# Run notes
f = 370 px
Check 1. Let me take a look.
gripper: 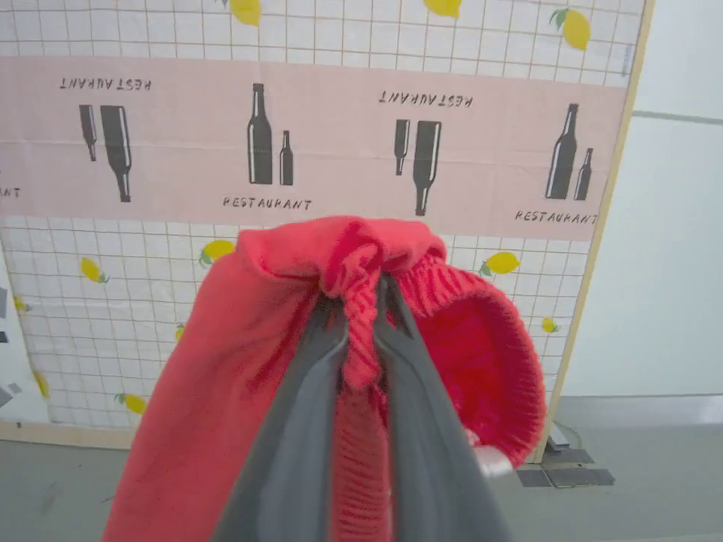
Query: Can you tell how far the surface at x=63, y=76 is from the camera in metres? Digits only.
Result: 0.608
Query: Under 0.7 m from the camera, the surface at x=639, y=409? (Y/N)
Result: N
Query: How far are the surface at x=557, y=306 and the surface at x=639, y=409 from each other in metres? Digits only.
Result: 0.649
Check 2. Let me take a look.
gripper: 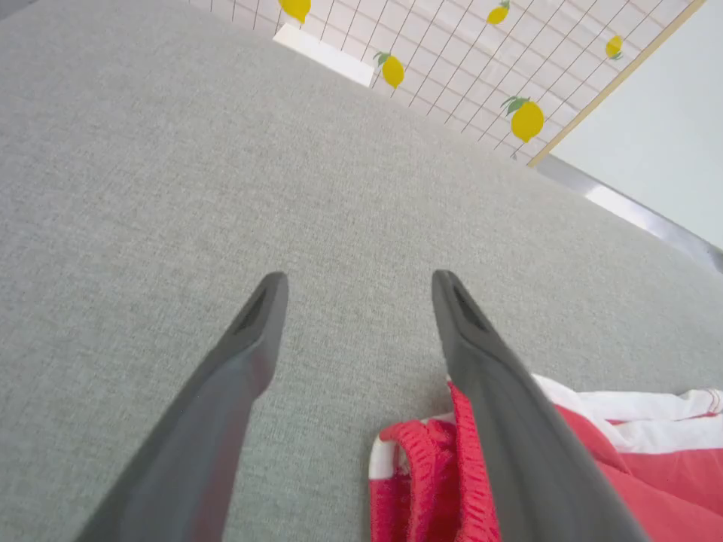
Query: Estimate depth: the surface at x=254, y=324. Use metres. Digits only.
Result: 0.089
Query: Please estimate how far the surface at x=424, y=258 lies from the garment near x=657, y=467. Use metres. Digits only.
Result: 0.205
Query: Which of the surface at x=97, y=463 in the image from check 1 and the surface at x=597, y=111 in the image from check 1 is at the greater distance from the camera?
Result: surface at x=97, y=463 in the image from check 1
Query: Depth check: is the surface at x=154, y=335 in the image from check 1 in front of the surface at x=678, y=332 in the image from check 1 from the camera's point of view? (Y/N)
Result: Y
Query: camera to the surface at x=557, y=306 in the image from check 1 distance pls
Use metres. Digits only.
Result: 0.833
